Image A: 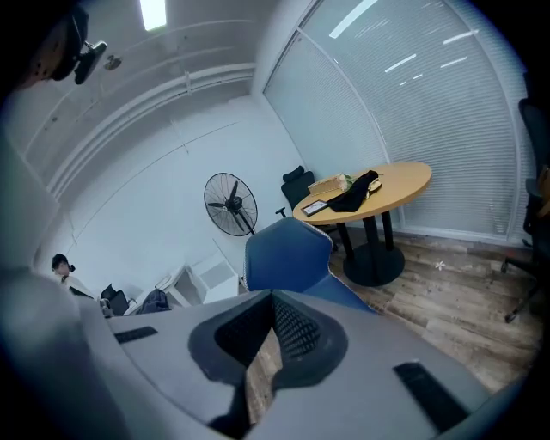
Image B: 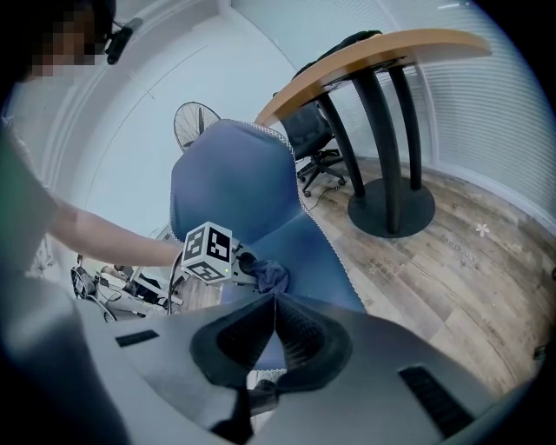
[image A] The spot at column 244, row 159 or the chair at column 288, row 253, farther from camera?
spot at column 244, row 159
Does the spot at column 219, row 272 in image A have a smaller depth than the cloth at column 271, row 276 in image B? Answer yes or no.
No
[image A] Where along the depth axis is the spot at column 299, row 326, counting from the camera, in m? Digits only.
0.07
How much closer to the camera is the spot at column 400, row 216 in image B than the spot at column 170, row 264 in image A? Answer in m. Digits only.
0.93
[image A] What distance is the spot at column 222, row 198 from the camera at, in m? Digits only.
1.38
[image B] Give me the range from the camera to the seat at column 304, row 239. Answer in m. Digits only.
0.35
